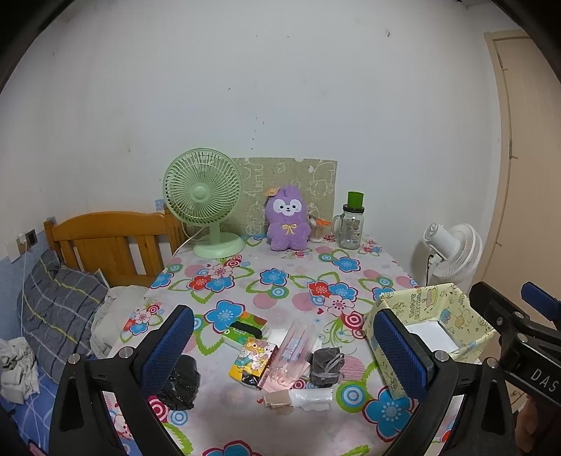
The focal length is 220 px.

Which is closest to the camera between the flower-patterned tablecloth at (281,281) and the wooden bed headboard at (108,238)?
the flower-patterned tablecloth
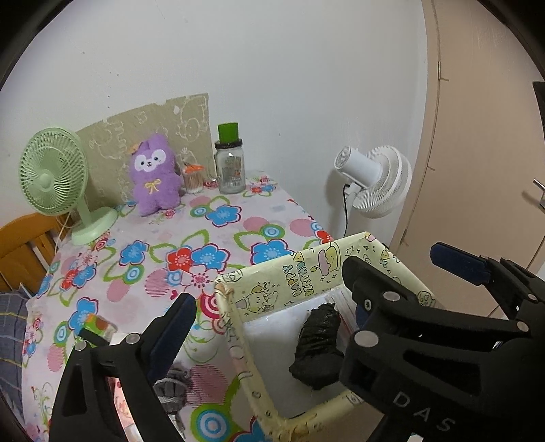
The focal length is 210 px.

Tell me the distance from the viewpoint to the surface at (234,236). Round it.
16 inches
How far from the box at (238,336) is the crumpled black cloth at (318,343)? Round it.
4 inches
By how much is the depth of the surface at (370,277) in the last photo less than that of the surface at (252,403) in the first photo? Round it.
6 inches
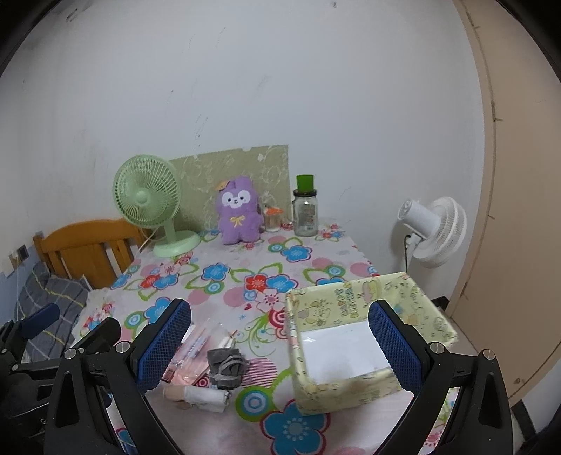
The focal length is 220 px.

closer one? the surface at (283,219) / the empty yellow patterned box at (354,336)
the empty yellow patterned box at (354,336)
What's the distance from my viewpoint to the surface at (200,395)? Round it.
9 inches
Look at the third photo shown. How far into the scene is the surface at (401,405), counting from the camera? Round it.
7 inches
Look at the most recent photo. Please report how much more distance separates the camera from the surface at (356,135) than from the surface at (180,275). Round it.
6 inches
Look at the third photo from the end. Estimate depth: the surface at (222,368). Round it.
12 inches
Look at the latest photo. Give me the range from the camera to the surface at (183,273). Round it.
21 inches
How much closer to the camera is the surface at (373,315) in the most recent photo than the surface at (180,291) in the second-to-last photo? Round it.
8 inches
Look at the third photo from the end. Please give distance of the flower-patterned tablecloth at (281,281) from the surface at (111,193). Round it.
31 inches
